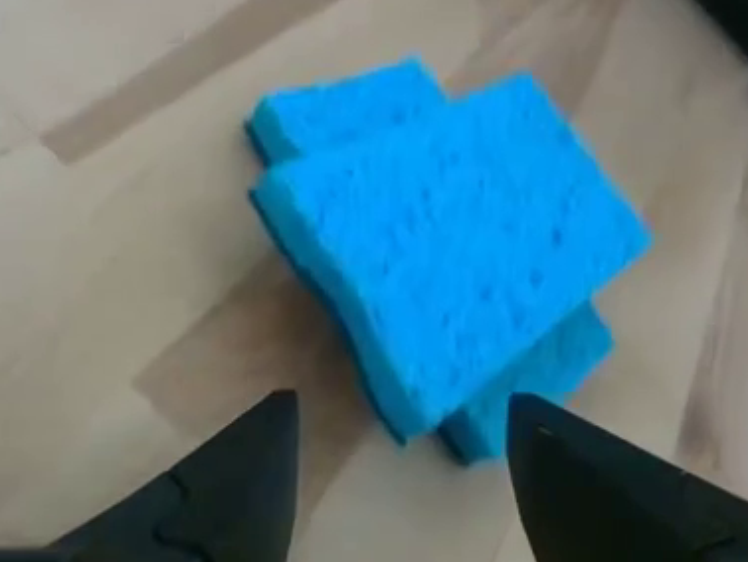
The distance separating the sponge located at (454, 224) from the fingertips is 0.05 m.
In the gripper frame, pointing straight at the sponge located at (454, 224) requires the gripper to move up.
